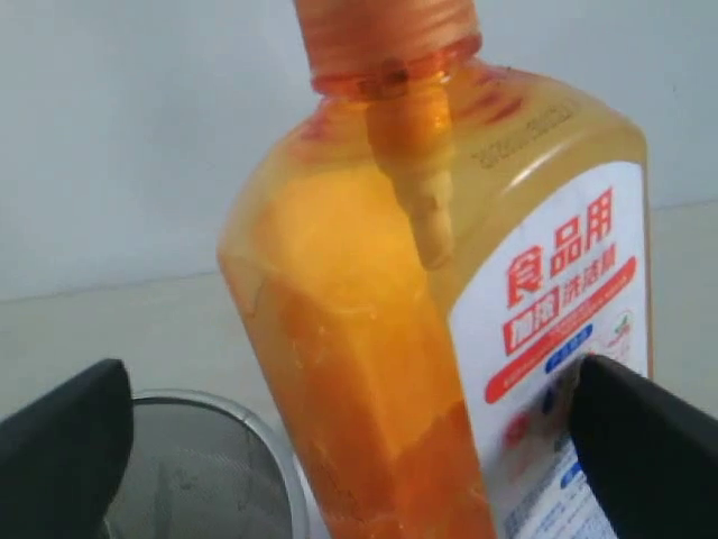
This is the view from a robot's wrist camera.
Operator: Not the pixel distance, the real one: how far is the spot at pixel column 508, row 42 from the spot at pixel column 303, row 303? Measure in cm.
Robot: Estimated: 36.1 centimeters.
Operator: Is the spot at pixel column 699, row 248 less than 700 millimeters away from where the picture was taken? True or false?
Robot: True.
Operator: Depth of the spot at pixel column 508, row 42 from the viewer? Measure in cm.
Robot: 40.2 centimeters or so.
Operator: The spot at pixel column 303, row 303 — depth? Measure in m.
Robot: Estimated at 0.100 meters.
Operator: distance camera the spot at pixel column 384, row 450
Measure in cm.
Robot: Its depth is about 10.3 centimeters.
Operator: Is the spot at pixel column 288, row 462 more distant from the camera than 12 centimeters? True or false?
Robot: True.
